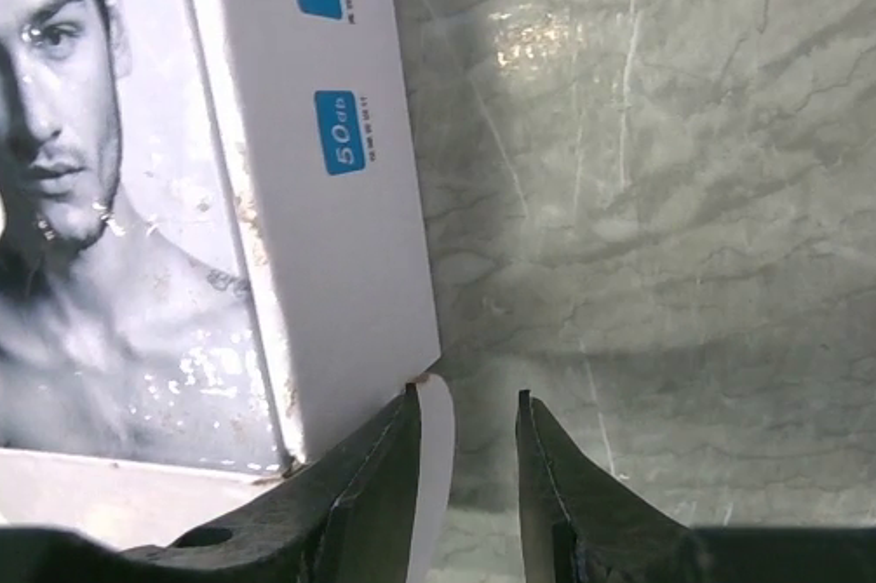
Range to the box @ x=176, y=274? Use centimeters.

Approx. 11.9 cm

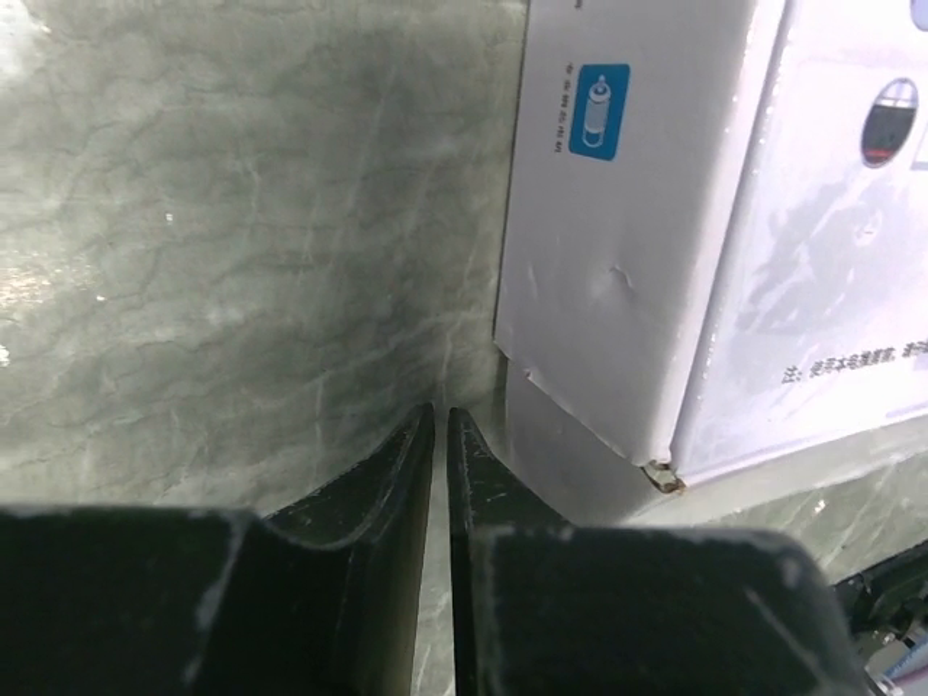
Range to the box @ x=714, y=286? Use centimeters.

Approx. 8.7 cm

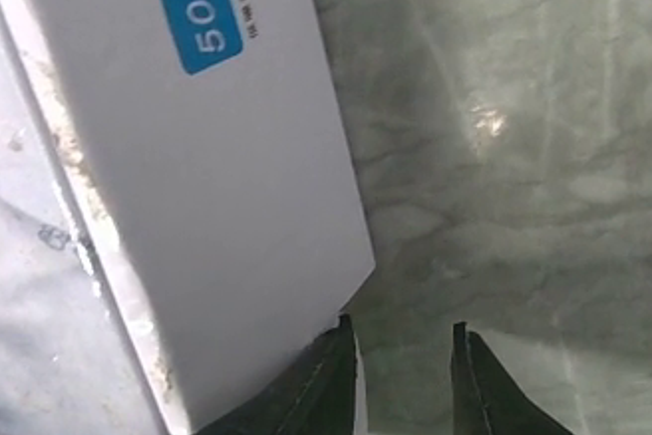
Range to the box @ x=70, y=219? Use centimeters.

Approx. 10.1 cm

